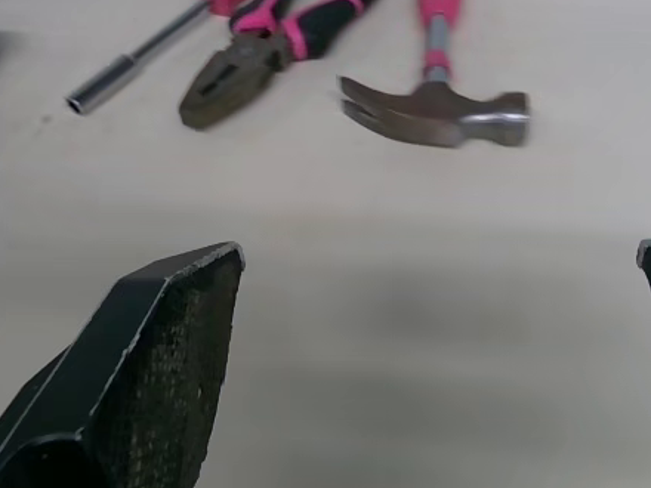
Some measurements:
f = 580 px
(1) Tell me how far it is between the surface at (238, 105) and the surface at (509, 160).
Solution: 116 mm
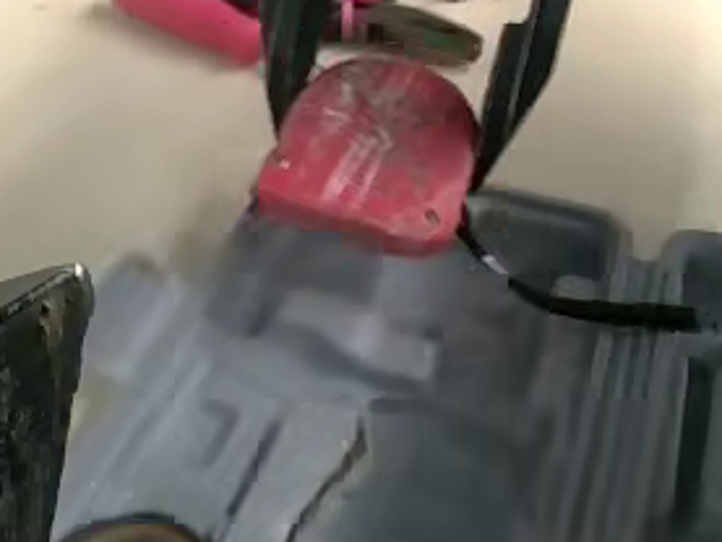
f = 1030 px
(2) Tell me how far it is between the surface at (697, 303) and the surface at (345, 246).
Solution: 107 mm
